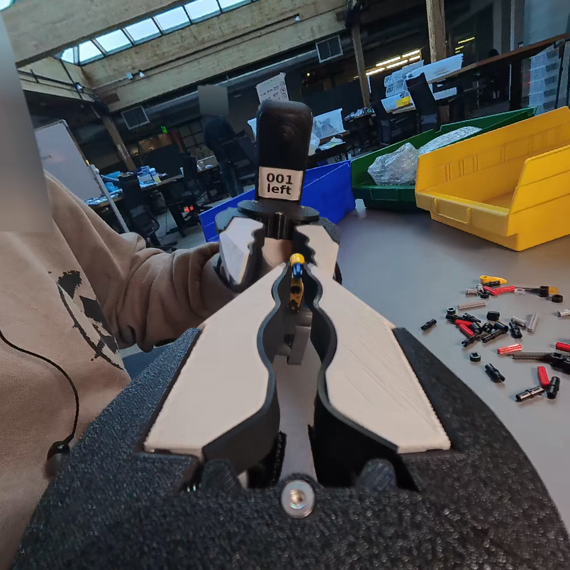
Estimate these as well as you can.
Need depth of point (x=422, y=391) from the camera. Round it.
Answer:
approximately 7 cm
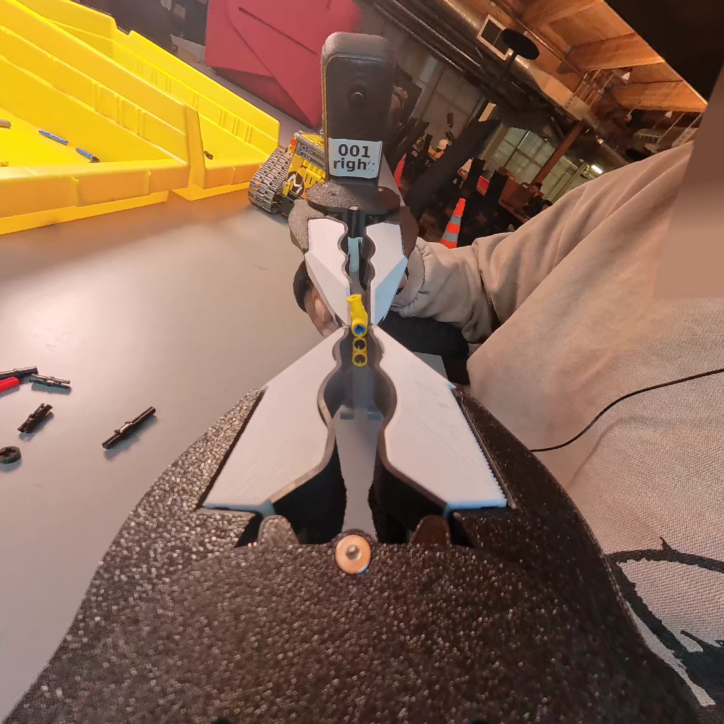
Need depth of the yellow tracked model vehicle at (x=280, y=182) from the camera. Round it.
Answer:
approximately 45 cm
